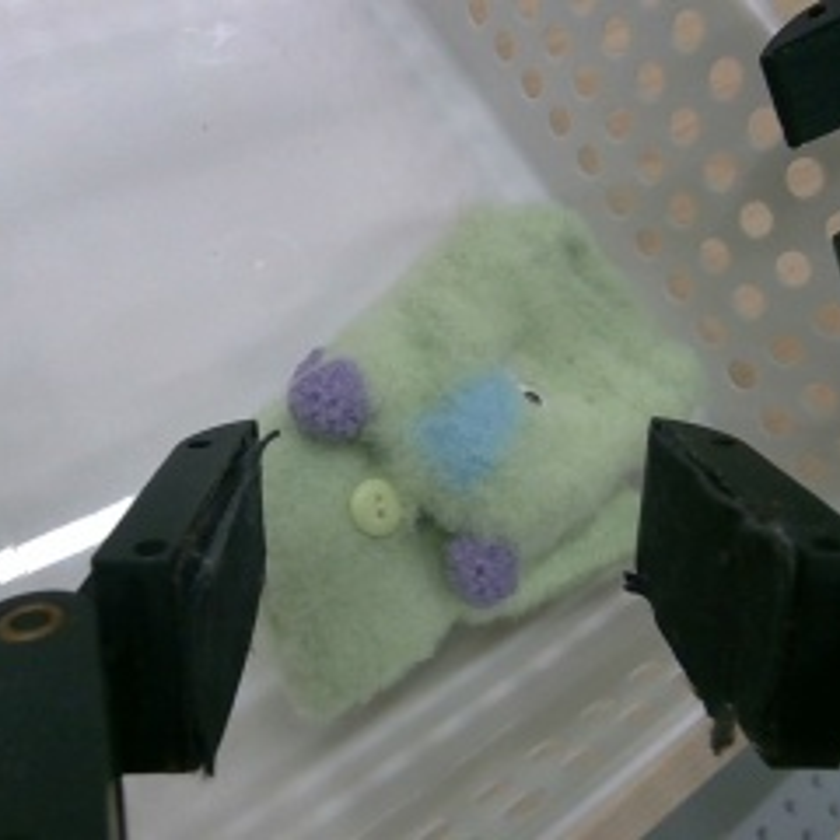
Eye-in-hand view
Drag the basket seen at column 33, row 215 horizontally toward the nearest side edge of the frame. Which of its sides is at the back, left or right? Right
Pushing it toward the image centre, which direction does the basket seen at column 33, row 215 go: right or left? Right
